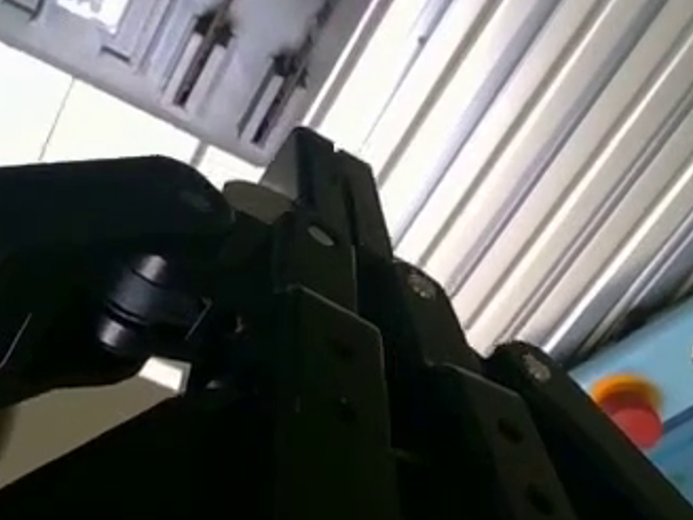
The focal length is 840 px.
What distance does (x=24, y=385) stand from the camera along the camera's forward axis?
0.094 m

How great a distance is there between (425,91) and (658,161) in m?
0.113

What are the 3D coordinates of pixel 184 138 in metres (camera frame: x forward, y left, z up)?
(0.368, 0.072, 0.054)

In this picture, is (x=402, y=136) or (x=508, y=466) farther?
(x=402, y=136)

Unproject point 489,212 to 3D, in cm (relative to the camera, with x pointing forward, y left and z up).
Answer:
(39.5, -6.6, 2.3)

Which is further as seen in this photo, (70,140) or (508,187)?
(508,187)

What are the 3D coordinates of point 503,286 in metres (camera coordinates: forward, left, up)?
(0.415, -0.076, -0.012)

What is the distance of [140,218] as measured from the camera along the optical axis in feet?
0.324

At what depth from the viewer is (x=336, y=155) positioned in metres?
0.156

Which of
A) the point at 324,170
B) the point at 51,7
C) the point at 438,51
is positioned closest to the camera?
the point at 324,170

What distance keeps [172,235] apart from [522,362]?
51 mm

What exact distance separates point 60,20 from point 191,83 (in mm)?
60

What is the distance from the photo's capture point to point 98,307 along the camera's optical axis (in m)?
0.101

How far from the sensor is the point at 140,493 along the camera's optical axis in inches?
2.89

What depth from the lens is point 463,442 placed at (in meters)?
0.089

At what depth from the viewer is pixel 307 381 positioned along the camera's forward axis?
0.083 m

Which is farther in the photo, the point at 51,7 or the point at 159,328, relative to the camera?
the point at 51,7

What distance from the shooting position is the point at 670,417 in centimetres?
42.0

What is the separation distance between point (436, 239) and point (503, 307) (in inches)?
2.03

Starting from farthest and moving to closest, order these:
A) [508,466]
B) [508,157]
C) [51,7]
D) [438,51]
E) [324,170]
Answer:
1. [508,157]
2. [438,51]
3. [51,7]
4. [324,170]
5. [508,466]

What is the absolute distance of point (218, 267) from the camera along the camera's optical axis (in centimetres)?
10.3

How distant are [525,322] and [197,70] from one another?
206 millimetres

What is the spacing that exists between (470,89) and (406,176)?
0.048 meters
